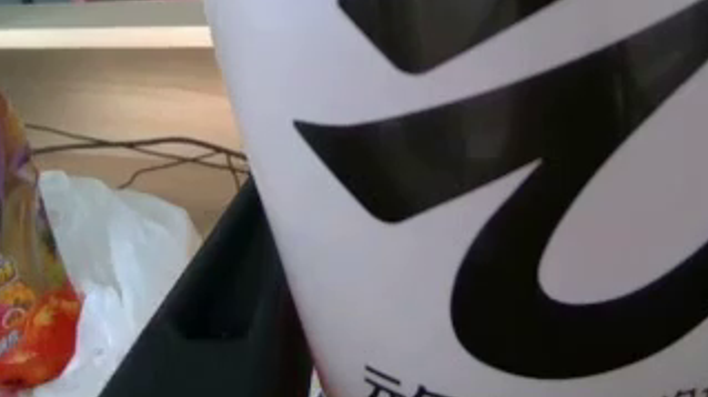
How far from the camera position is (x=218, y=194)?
2.347ft

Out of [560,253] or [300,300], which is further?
[300,300]

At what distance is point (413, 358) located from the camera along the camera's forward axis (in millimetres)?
76

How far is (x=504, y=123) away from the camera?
0.057 metres

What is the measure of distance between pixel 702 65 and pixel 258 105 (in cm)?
3.9

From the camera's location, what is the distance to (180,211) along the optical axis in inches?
21.41

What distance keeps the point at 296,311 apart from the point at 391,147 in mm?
39

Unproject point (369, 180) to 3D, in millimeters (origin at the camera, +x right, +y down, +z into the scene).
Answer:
(2, -2, 64)

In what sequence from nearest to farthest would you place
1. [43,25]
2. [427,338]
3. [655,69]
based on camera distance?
[655,69] < [427,338] < [43,25]

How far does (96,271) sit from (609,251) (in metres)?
0.479

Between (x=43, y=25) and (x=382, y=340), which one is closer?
(x=382, y=340)

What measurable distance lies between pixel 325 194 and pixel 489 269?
0.017 metres

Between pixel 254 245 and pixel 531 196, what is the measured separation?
0.157ft

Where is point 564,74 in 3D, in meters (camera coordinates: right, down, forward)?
(0.016, -0.009, 0.053)

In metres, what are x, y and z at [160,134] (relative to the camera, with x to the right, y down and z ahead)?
(-0.202, -0.070, 0.816)

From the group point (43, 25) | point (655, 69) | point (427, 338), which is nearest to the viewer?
point (655, 69)

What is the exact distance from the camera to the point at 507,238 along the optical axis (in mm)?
63

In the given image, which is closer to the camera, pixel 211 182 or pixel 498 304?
pixel 498 304

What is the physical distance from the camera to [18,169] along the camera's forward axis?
0.466 metres

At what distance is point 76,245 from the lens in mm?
526

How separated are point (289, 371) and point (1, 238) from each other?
427 millimetres

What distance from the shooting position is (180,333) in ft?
0.281

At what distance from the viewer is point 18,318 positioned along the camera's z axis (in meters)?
0.484
